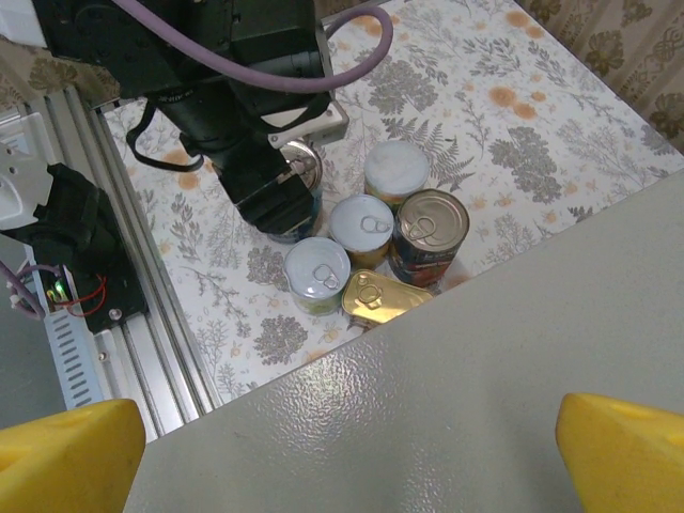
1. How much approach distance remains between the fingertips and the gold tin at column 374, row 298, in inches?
12.8 inches
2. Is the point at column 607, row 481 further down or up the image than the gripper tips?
down
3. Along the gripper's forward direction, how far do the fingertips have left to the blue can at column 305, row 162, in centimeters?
38.1 centimeters
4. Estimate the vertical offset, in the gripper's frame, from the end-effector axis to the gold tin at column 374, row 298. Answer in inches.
down: 6.5 inches
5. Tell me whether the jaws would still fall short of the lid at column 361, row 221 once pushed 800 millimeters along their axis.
no
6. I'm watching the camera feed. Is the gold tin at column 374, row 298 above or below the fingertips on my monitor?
above
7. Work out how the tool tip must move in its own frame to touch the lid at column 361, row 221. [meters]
right: 0.021 meters; down: 0.097 meters; forward: 0.385 meters
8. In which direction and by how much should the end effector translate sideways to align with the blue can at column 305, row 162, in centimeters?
left: 4.1 centimeters
